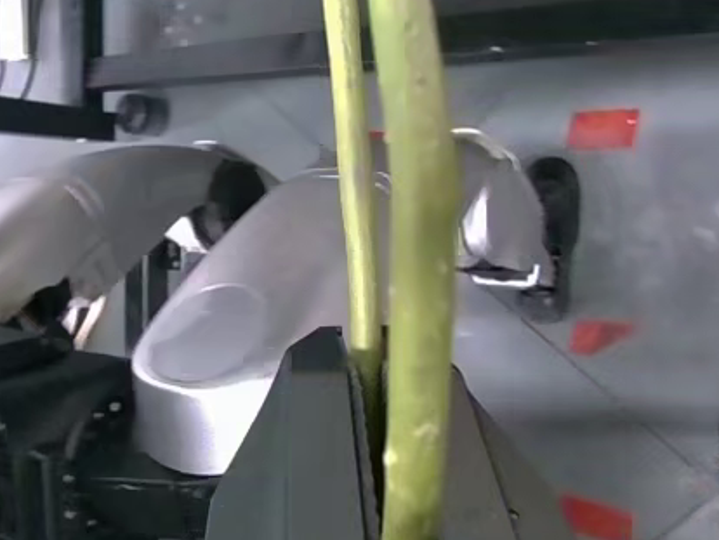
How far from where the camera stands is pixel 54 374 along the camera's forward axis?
281 millimetres

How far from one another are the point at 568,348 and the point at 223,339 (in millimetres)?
603

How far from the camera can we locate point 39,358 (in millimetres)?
288

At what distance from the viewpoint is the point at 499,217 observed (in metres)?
0.506

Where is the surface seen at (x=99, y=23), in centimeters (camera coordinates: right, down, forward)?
(-40.6, -38.7, 104.2)

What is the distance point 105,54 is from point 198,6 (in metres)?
0.188

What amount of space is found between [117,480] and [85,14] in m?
0.950

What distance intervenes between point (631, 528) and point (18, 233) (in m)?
0.709

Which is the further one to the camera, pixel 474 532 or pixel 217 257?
pixel 217 257

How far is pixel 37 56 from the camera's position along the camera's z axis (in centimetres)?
105.5

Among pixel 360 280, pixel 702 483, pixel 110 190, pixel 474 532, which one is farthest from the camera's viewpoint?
pixel 702 483

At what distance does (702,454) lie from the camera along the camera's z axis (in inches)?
29.62

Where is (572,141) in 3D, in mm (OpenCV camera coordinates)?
(231, -141, 784)

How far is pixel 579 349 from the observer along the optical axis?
0.794 m

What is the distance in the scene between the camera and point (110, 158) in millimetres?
487

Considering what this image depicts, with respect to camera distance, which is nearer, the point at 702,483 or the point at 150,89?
the point at 702,483

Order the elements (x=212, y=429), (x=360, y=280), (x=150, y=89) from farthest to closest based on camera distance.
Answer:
(x=150, y=89), (x=212, y=429), (x=360, y=280)

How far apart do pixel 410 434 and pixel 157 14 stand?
1081 millimetres

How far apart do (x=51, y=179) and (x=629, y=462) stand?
66.5 cm

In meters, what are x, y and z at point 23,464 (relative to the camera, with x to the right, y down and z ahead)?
(-0.125, 0.073, 0.242)

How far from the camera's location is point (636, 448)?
778mm

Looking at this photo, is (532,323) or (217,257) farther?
(532,323)

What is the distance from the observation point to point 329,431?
7.3 cm
